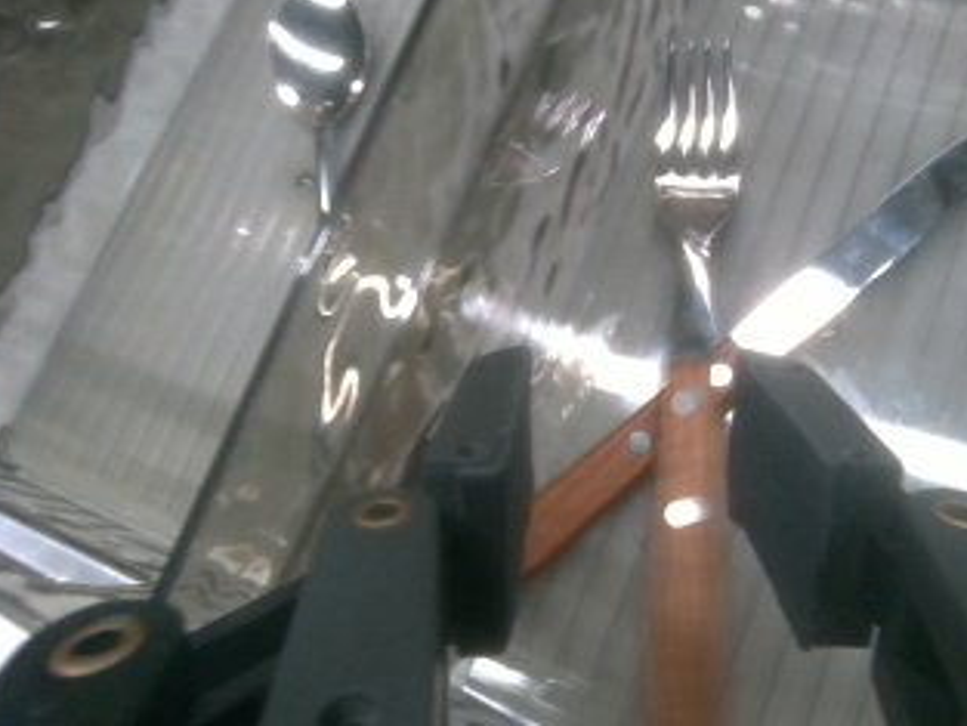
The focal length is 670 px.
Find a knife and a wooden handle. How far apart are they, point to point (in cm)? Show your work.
Knife: pixel (820, 288), depth ≈ 19.1 cm
Wooden handle: pixel (687, 520), depth ≈ 16.3 cm
Difference across the image ≈ 7.3 cm
Depth difference = 19.1 - 16.3 = 2.8 cm
Straight-line distance = √(difference across the image² + depth difference²) = √(7.3² + 2.8²) = 7.8 cm
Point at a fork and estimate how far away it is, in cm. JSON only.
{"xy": [696, 140], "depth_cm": 20.1}
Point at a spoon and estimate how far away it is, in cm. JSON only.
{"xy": [313, 29], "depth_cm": 23.0}
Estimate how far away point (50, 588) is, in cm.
13.8
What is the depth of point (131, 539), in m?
0.210
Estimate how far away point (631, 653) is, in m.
0.176
